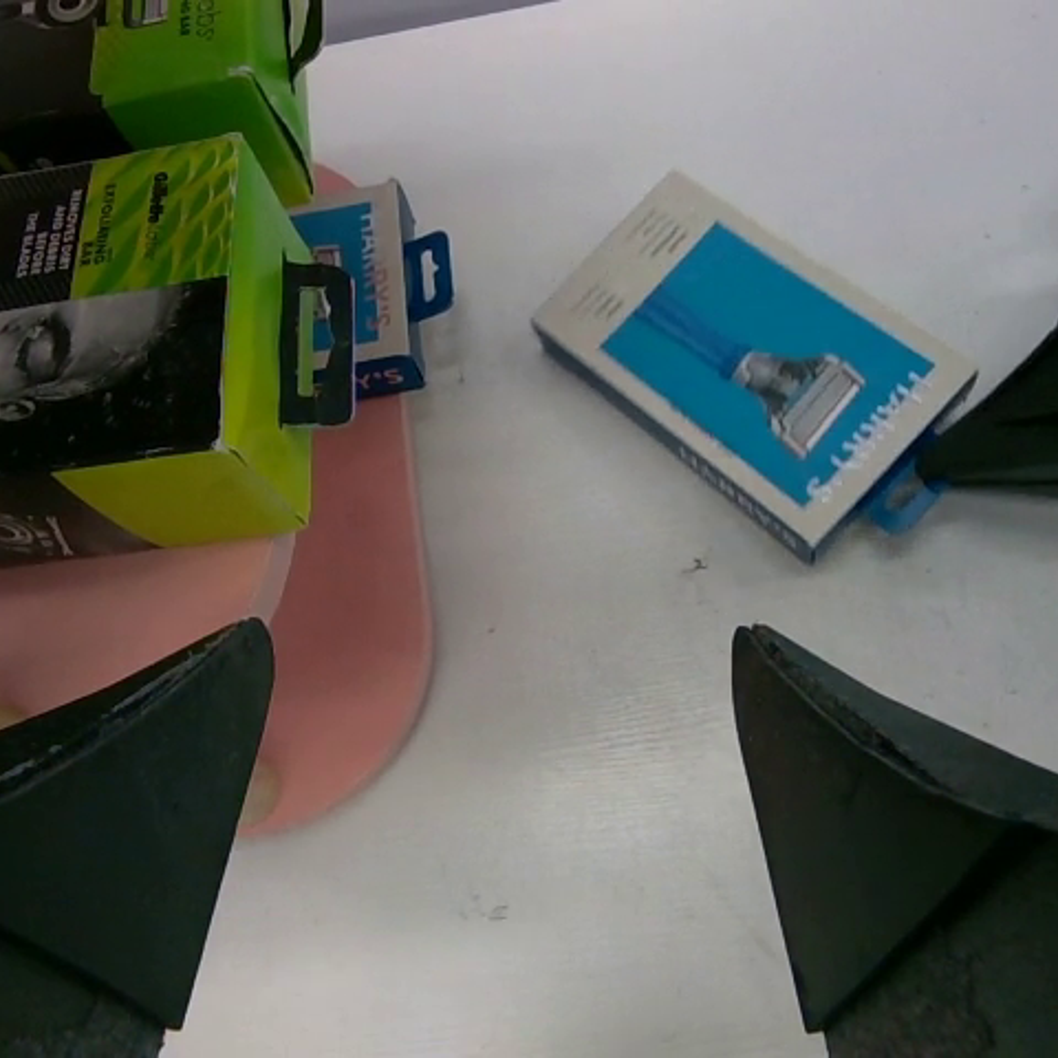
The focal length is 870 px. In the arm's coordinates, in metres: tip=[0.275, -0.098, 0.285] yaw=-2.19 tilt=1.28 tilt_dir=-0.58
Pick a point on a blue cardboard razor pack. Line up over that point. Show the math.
Blue cardboard razor pack: at (785, 384)
Where the gripper would land: (599, 800)
Gap right in the picture ≈ 0.096 m
Gap up in the picture ≈ 0.188 m
Picture right, in the arm's axes = (cos(yaw), sin(yaw)) = (cos(-2.19), sin(-2.19)) = (-0.580, -0.814)
Picture up, in the arm's axes = (-sin(yaw), cos(yaw)) = (0.814, -0.580)
Move = gap right × picture right + gap up × picture up = 0.096 × (-0.580, -0.814) + 0.188 × (0.814, -0.580) = (0.097, -0.187) m
New position = tip + move = (0.275, -0.098) + (0.097, -0.187) = (0.372, -0.285) m
Length of the move = √(0.097² + (-0.187)²) = 0.211 m
Lined up already (within 0.02 m)? 0.211 ≥ 0.02, so no
